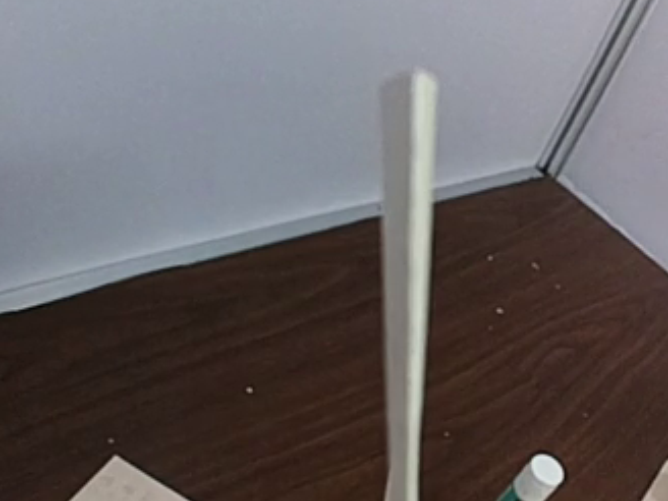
the spot at pixel (x=198, y=110) depth value = 51.9 cm
the spot at pixel (x=630, y=444) range from camera = 55.6 cm
the spot at pixel (x=141, y=489) depth value = 39.8 cm
the spot at pixel (x=396, y=25) distance to camera = 59.5 cm
range to the spot at pixel (x=475, y=229) = 76.0 cm
